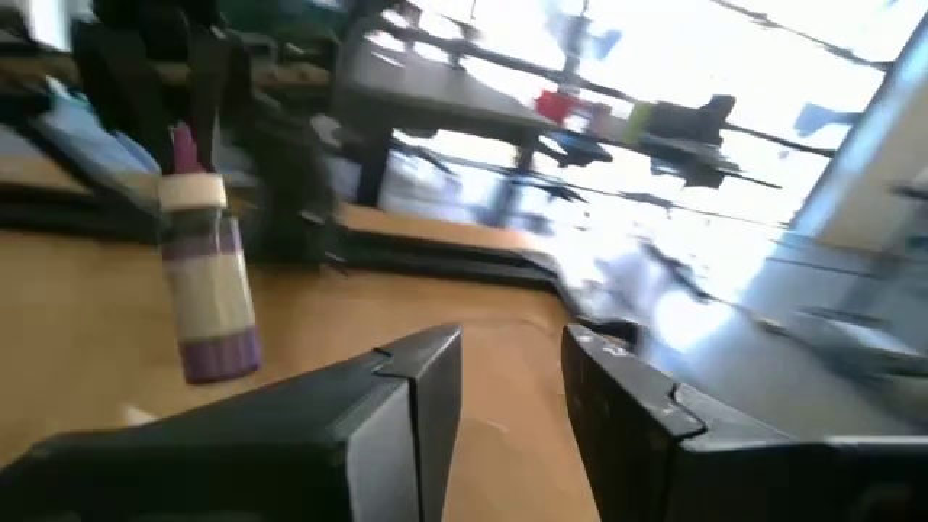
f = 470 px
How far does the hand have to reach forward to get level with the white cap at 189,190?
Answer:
11.5 centimeters
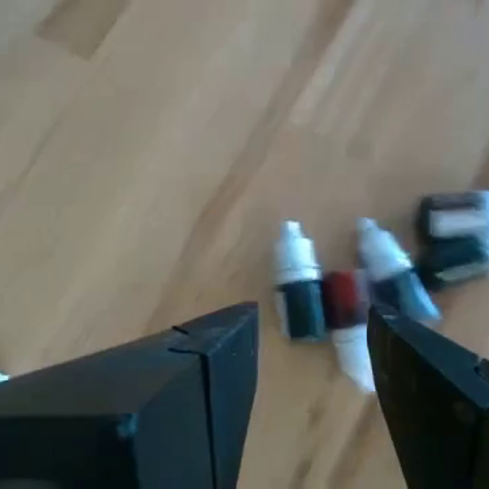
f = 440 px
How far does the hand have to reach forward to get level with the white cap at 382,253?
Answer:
6.2 centimeters
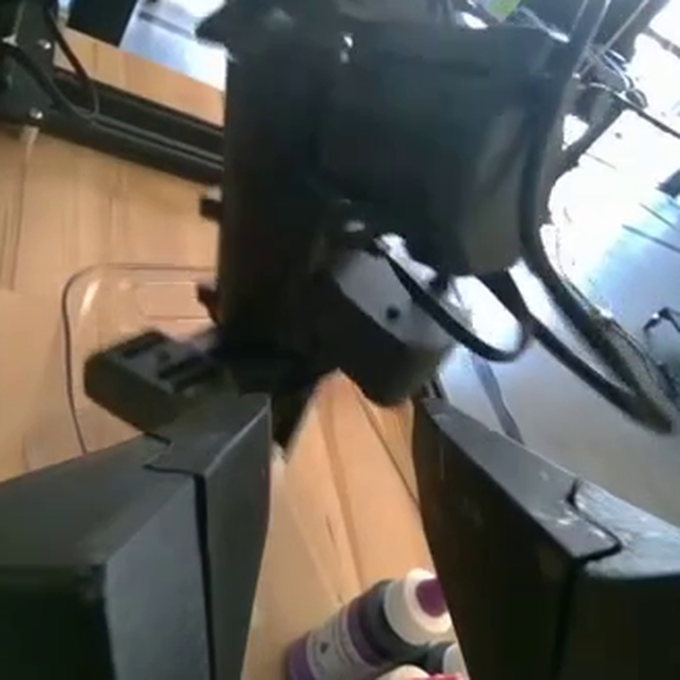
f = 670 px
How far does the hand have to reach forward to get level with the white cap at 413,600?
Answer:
12.5 centimeters
